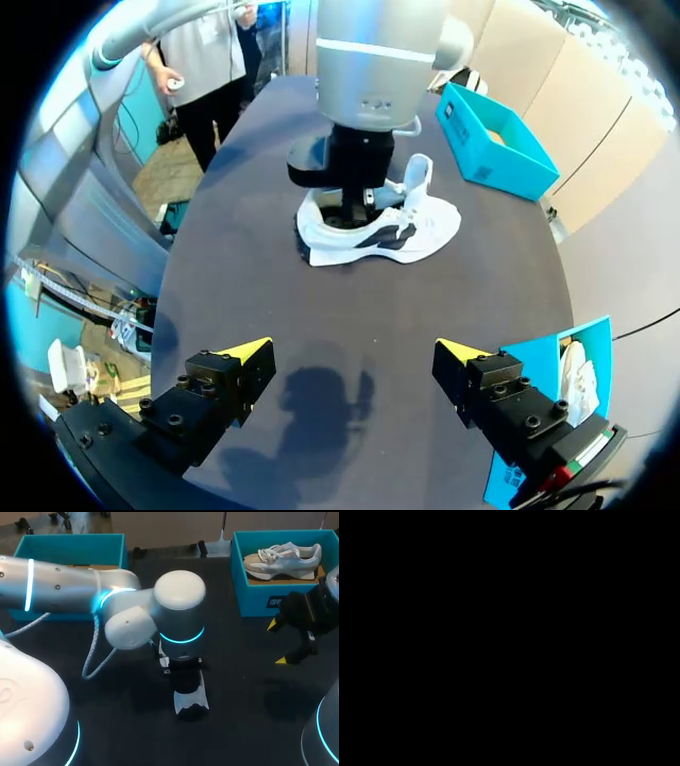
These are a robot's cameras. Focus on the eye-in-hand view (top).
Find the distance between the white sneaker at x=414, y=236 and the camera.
34.8 cm

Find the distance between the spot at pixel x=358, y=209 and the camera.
25.1 cm

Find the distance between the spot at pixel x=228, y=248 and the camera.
35.5 cm

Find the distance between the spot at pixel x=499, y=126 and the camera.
62.7 cm

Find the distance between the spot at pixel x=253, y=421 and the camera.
24.7 cm

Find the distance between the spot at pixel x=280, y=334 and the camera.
31.2 cm

